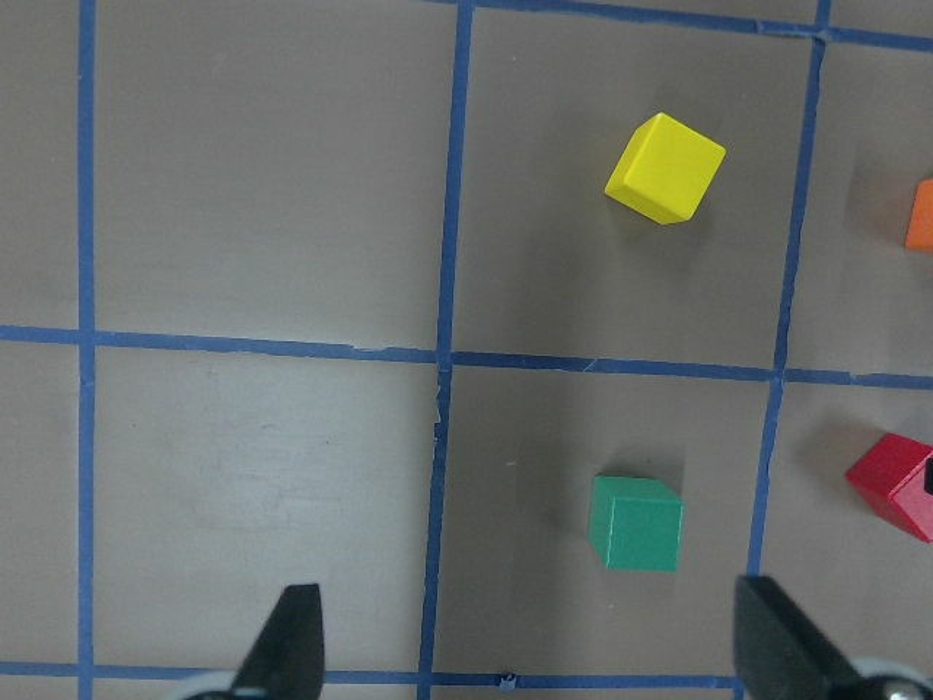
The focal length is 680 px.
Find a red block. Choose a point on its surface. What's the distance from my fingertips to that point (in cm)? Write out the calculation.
Where the fingertips would meet: pixel (522, 595), depth ≈ 16.0 cm
Red block: pixel (889, 477), depth ≈ 46.5 cm
Forward = object depth − fingertip depth = 46.5 − 16.0 = 30.5 cm
Right of the fingertips ≈ 27.7 cm
Down from the fingertips ≈ 2.9 cm
Distance = √(forward² + right² + down²) = √(30.5² + 27.7² + 2.9²) = 41.3 cm
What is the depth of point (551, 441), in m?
0.481
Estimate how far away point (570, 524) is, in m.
0.490
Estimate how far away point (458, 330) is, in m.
0.467
